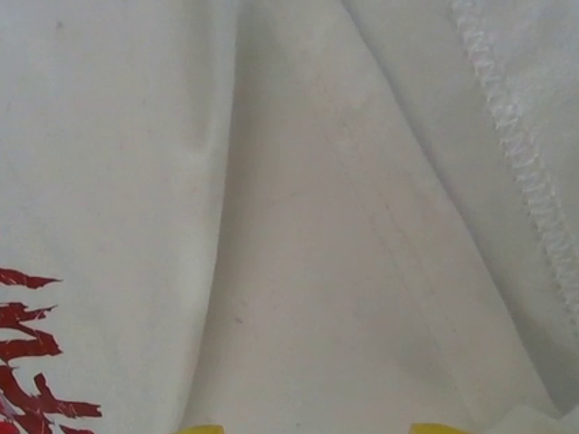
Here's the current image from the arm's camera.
Input: Along the viewing direction, how far away is the point at column 260, row 44?
Output: 13.2 centimetres
Input: The point at column 230, row 411 is how far from the point at column 260, row 44?
Output: 10.8 centimetres
Input: the point at column 441, row 56 or the point at column 230, row 411 nearer to camera
Output: the point at column 441, row 56
Input: What distance separates the point at column 366, row 427 from the camera?
Output: 14.2 centimetres
Input: Say how far the point at column 48, row 354 is from the point at column 366, row 427.
Output: 12.9 centimetres
Input: Checking: how far is the point at column 518, row 75 from my camera right now?
Output: 10.6 centimetres
Input: What's the depth to the point at column 555, row 236?
Output: 10.9 centimetres
Input: How far away from the viewer does the point at column 48, row 354 sit?
Output: 20.4 centimetres
